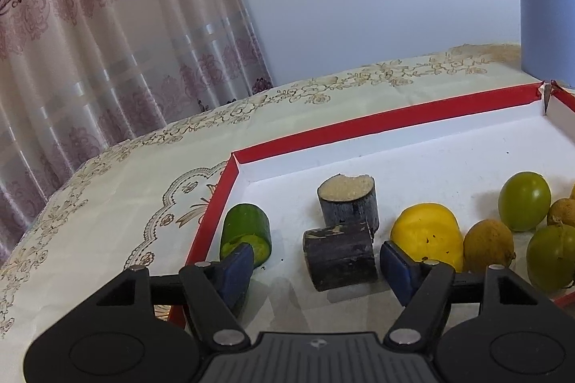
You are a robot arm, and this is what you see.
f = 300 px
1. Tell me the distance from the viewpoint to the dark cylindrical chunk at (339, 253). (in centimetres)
14.5 centimetres
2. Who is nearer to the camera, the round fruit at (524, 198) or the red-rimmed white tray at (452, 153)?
the round fruit
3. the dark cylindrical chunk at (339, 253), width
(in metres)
0.033 metres
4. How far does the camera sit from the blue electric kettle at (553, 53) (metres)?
0.282 metres
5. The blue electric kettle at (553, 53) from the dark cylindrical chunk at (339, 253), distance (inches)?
15.3 inches
